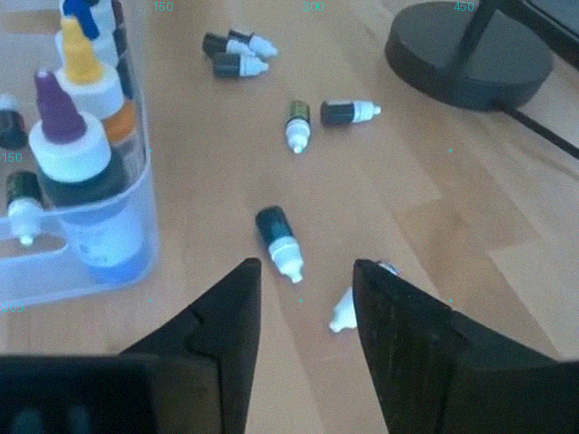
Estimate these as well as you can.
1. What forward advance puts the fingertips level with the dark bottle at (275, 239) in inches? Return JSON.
{"answer_in": 4.5}
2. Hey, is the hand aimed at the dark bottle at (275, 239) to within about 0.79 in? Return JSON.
{"answer": false}
